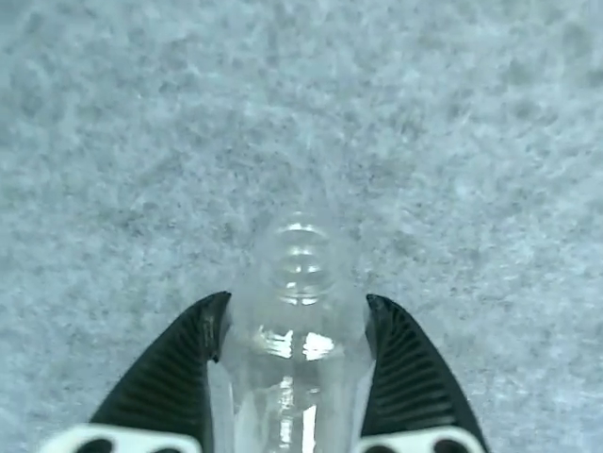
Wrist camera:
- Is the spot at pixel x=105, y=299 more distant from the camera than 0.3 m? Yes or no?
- no
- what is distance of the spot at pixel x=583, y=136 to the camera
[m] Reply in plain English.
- Its depth is about 0.102 m.
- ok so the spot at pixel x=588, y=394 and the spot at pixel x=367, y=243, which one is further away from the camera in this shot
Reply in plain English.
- the spot at pixel x=588, y=394
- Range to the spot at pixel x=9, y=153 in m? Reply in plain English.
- 0.117 m or so.
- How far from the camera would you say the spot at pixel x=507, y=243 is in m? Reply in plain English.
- Roughly 0.117 m.
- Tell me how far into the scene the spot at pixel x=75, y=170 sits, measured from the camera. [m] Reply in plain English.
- About 0.118 m.
